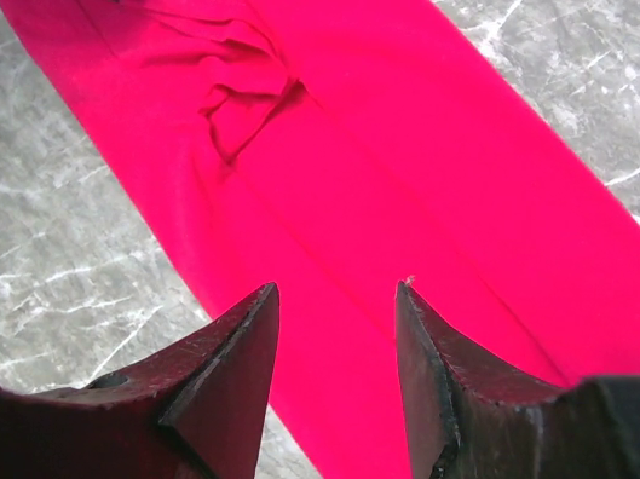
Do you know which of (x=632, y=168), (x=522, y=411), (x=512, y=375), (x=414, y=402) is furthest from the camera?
(x=632, y=168)

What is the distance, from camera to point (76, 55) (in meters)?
0.38

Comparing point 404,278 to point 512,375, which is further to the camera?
point 404,278

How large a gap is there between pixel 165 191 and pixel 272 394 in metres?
0.17

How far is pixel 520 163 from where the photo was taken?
29.5 cm

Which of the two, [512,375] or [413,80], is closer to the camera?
[512,375]

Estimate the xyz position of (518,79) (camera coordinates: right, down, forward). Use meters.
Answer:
(0.131, -0.106, 0.305)

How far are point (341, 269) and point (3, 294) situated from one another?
275 millimetres

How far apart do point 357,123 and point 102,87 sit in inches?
7.90

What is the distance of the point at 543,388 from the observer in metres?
0.07

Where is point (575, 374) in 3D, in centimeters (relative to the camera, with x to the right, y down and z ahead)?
(15.7, 8.3, 28.2)

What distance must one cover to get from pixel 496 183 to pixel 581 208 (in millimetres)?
54

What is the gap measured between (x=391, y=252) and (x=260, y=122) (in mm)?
130

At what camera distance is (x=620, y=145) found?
28.8cm

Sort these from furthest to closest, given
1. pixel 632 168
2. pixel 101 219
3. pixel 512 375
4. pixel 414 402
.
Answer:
pixel 101 219, pixel 632 168, pixel 414 402, pixel 512 375

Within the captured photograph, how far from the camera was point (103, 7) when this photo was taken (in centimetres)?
37.3

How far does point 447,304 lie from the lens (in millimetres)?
305

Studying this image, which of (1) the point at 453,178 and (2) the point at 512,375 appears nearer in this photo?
(2) the point at 512,375

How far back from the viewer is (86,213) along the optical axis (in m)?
0.38

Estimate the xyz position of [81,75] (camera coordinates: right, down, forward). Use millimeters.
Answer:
(-183, -126, 375)

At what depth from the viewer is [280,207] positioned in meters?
0.34

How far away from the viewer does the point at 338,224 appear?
0.32m

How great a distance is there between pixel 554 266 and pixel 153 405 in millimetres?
281
